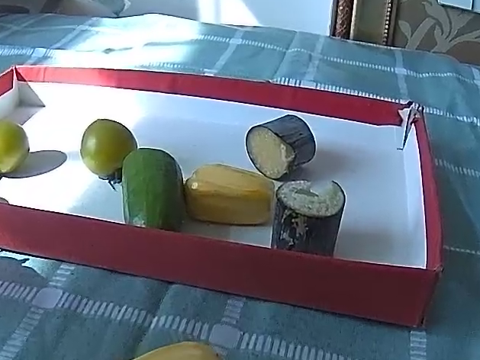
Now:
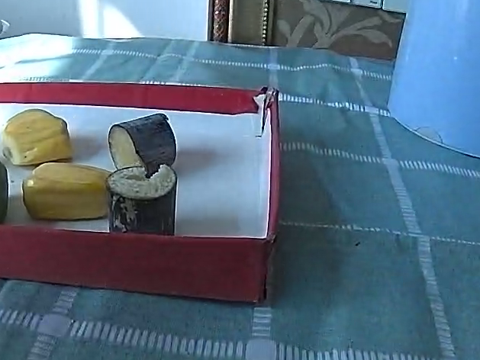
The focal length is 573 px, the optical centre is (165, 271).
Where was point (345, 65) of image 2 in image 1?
[468, 76]
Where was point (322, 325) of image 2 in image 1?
[471, 354]
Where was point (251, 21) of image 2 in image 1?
[373, 19]
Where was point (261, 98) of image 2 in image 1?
[406, 112]
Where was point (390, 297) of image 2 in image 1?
out of view
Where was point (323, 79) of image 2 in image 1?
[451, 90]
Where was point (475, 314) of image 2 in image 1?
out of view
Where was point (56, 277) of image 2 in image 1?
[224, 286]
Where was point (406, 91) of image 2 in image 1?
out of view
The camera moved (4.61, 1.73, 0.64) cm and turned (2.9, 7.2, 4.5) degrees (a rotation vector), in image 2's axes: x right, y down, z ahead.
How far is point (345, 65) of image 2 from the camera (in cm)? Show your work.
Match in image 1: (468, 76)
Lens distortion: too large to triangulate
Depth by eye ≈ 55.7 cm
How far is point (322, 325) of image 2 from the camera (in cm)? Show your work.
Match in image 1: (471, 354)
Lens distortion: too large to triangulate
Depth by eye ≈ 25.1 cm
